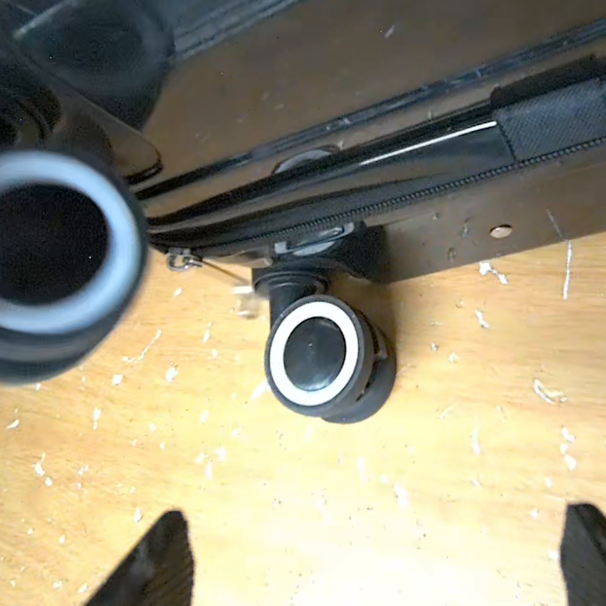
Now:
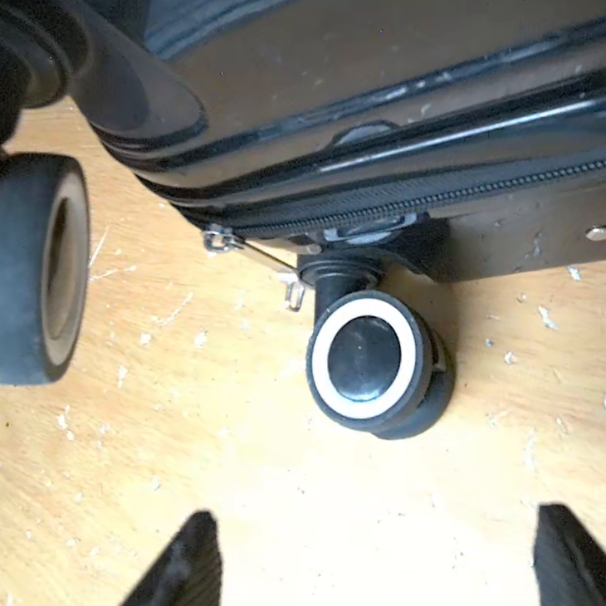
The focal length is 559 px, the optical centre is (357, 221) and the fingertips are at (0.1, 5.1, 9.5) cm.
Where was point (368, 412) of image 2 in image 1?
[319, 398]
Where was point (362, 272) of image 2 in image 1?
[310, 280]
